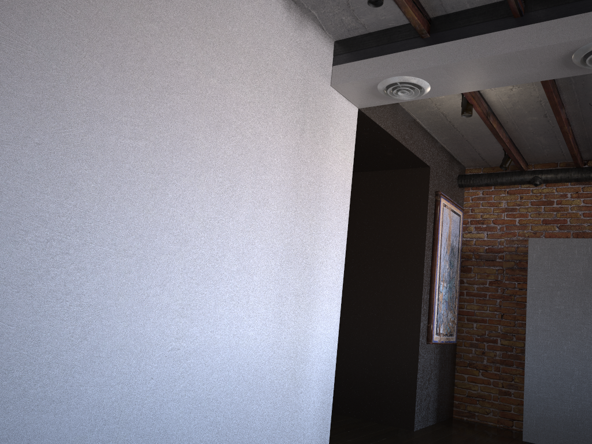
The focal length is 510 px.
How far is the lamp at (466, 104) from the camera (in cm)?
390.4
